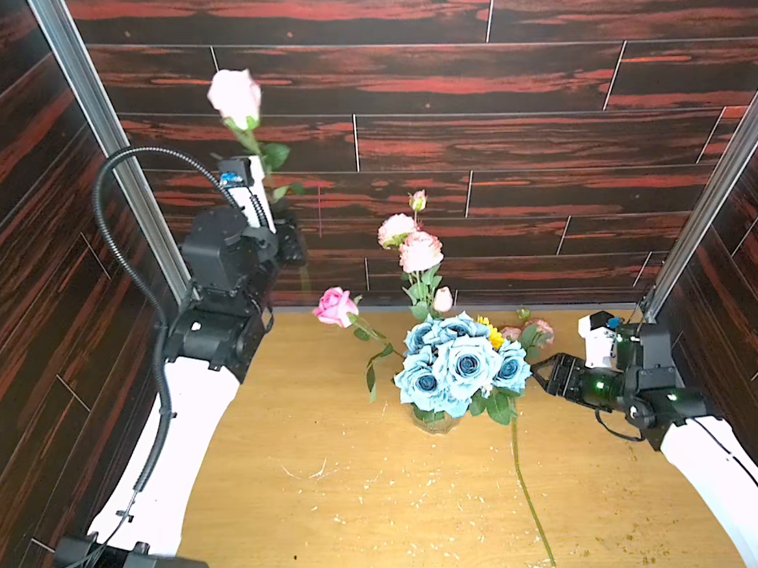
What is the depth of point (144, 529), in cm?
40.8
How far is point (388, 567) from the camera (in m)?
0.836
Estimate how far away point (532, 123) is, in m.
0.884
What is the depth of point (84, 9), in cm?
75.1
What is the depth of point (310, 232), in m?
1.061
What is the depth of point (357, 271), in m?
1.153
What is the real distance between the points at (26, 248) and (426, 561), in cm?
80.8
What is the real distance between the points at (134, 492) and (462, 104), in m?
0.789
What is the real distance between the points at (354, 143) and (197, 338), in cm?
58.0
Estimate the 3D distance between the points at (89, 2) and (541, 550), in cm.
117.1
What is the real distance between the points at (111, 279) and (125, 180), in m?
0.207
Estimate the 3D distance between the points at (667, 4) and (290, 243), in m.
0.692
